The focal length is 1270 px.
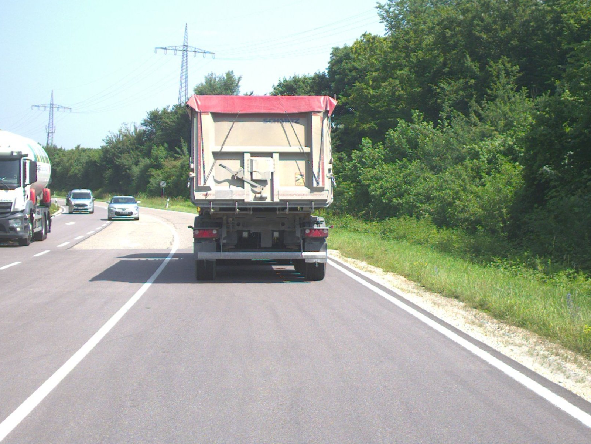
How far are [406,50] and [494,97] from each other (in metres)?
7.23

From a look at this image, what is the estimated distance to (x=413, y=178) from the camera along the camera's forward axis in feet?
173

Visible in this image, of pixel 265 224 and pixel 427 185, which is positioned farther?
pixel 427 185

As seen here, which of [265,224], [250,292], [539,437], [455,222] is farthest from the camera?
[455,222]

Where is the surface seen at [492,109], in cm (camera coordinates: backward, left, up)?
(-5527, -861, 487)

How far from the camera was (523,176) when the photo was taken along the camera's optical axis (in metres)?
37.5

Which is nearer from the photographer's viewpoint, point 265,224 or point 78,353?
point 78,353

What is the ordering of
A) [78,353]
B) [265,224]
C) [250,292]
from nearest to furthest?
[78,353] < [250,292] < [265,224]

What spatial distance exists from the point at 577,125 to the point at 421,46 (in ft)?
111

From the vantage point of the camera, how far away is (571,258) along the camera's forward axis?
1180 inches

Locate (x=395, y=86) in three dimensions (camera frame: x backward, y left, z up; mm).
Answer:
(-65795, -5199, 6973)

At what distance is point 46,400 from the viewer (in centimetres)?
952

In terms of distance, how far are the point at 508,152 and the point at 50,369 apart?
113ft

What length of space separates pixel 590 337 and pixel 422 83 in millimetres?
60195

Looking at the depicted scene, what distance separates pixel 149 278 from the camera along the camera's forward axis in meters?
24.0

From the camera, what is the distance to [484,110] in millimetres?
61786

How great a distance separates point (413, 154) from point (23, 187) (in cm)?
2492

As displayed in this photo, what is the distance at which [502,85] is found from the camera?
62.5 meters

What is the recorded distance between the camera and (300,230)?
22.7m

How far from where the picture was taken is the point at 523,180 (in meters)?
37.1

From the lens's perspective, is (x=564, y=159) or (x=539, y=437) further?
(x=564, y=159)

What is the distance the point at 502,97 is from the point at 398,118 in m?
12.7

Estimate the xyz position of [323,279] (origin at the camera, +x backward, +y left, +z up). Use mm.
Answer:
(-22918, -507, -1033)
